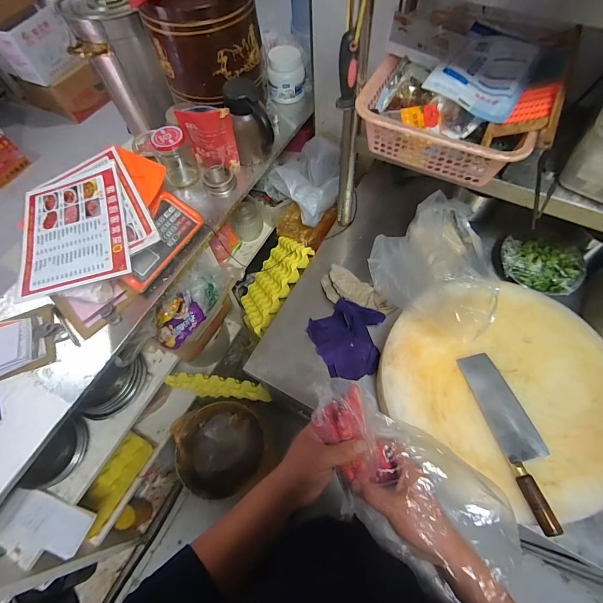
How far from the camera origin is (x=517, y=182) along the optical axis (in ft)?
2.013

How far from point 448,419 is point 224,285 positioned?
0.624 m

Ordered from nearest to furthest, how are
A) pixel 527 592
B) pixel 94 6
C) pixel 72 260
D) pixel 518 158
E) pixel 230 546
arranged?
pixel 230 546 → pixel 518 158 → pixel 72 260 → pixel 94 6 → pixel 527 592

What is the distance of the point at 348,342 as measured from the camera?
78.0 cm

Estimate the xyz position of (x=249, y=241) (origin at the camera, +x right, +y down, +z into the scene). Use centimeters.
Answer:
(-17.8, -20.8, 115.2)

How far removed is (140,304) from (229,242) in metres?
0.397

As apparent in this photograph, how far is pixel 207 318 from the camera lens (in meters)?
0.899

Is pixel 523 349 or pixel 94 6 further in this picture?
pixel 94 6

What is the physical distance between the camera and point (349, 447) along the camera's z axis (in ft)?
1.365

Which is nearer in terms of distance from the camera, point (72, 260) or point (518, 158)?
point (518, 158)

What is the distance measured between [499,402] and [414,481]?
13.56 inches

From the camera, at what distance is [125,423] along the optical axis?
922 millimetres

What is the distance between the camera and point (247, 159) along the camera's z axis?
938mm

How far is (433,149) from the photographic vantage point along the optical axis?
1.909ft

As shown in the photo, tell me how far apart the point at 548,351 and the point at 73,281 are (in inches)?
37.90

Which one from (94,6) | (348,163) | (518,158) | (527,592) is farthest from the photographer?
(527,592)

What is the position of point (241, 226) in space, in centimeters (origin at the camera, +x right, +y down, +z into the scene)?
(-20.2, -25.3, 112.8)

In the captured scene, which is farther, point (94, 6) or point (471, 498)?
point (94, 6)

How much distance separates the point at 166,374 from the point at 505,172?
0.972m

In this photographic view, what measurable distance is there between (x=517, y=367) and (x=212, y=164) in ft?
2.872

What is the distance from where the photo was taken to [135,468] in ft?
3.486

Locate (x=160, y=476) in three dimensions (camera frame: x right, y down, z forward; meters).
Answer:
(-0.575, 0.714, 1.361)

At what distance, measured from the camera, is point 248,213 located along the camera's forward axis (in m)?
1.082
